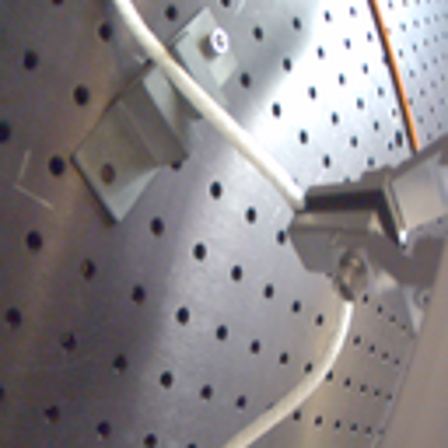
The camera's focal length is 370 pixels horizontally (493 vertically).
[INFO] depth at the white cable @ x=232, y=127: 0.132 m
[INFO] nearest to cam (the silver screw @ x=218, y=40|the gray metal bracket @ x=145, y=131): The gray metal bracket
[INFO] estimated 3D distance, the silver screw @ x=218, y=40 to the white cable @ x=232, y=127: 0.062 m
